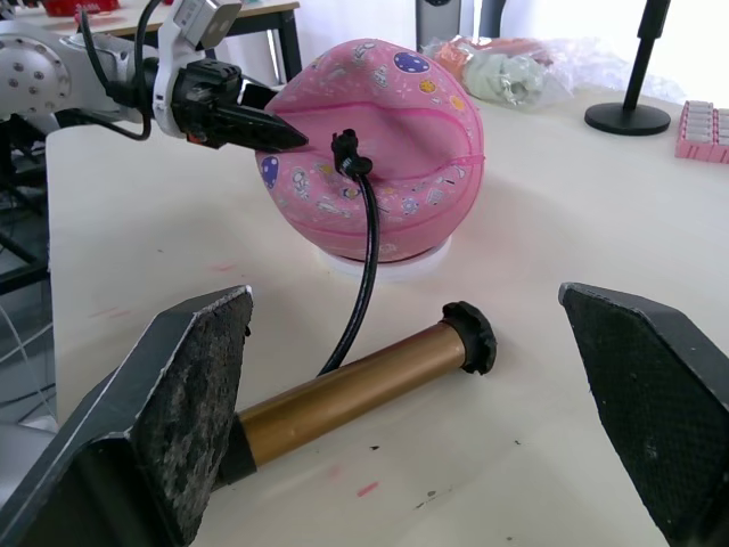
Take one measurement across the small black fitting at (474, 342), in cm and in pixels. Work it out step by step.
Real size ≈ 4.3 cm
Endpoints: (457, 303), (487, 371)
Apparent size = √((487 - 457)² + (371 - 303)²) = 74 px
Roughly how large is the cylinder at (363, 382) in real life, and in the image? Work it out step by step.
Real size ≈ 12.9 cm
Endpoints: (247, 440), (458, 335)
Apparent size = √((458 - 247)² + (440 - 335)²) = 236 px
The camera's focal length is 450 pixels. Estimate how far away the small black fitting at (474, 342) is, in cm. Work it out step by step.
Distance from the camera = focal length · real size / apparent size = 450 · 4.3 / 74 = 26.1 cm
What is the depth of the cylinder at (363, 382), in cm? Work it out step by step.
Distance from the camera = focal length · real size / apparent size = 450 · 12.9 / 236 = 24.6 cm
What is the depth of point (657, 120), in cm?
54.0
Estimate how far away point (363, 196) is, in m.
0.289
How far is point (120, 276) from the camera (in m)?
0.392
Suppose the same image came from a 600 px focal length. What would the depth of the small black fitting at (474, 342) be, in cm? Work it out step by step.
Distance from the camera = focal length · real size / apparent size = 600 · 4.3 / 74 = 34.9 cm
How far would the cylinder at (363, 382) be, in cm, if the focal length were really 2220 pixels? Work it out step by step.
Distance from the camera = focal length · real size / apparent size = 2220 · 12.9 / 236 = 121.3 cm
